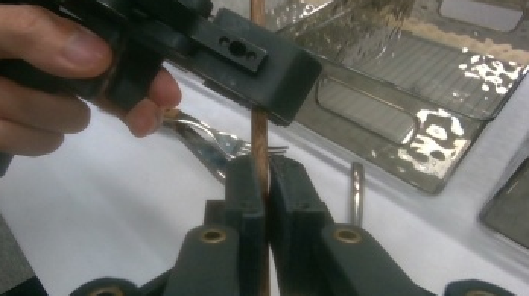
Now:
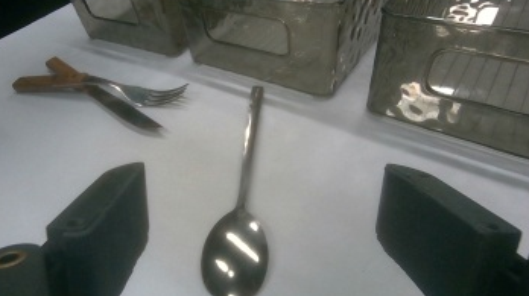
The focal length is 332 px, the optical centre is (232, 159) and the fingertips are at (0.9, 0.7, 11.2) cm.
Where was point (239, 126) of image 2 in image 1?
[340, 207]
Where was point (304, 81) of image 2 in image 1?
[412, 172]
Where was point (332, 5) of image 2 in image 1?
[475, 120]
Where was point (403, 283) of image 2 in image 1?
out of view
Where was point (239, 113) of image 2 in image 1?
[339, 190]
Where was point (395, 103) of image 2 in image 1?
[523, 227]
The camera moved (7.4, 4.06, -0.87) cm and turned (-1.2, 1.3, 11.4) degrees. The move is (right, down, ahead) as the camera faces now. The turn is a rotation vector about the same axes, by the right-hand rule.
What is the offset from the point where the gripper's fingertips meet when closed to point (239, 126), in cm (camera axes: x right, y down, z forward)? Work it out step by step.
In image 1: (340, 207)
Lens distortion: small
With the camera's turn undone = (340, 207) rotated by (1.2, -1.3, -11.4) degrees = (338, 178)
Shift in x = 338 − 239 = 99 px
Pixels from centre = 338 − 232 = 106 px
Depth = (focal length × move right − pixels from centre × move ahead) ÷ shift = (332 × 7.4 − 106 × (-0.87)) ÷ 99 = (2456.8 − (-92.22)) ÷ 99 = 2549.02 ÷ 99 = 25.7 cm
Right of the camera = (x − centre x) × depth ÷ focal length = (239 − 232) × 25.7 ÷ 332 = 0.5 cm
Down from the camera = (y − centre y) × depth ÷ focal length = (126 − 159) × 25.7 ÷ 332 = -2.6 cm
Offset = (right, down, depth) − fingertips = (0.5, -2.6, 25.7) − (0.9, 0.7, 11.2) = (-0.4, -3.3, 14.5) cm
Between the fingers? no
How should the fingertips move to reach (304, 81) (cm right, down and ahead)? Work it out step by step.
In image 1: (412, 172)
Lens distortion: small
With the camera's turn undone = (412, 172) rotated by (1.2, -1.3, -11.4) degrees = (401, 130)
Shift in x = 401 − 304 = 97 px
Pixels from centre = 401 − 232 = 169 px
Depth = (focal length × move right − pixels from centre × move ahead) ÷ shift = (332 × 7.4 − 169 × (-0.87)) ÷ 97 = (2456.8 − (-147.03)) ÷ 97 = 2603.83 ÷ 97 = 26.8 cm
Right of the camera = (x − centre x) × depth ÷ focal length = (304 − 232) × 26.8 ÷ 332 = 5.8 cm
Down from the camera = (y − centre y) × depth ÷ focal length = (81 − 159) × 26.8 ÷ 332 = -6.3 cm
Offset = (right, down, depth) − fingertips = (5.8, -6.3, 26.8) − (0.9, 0.7, 11.2) = (4.9, -7.0, 15.6) cm
Between the fingers? no
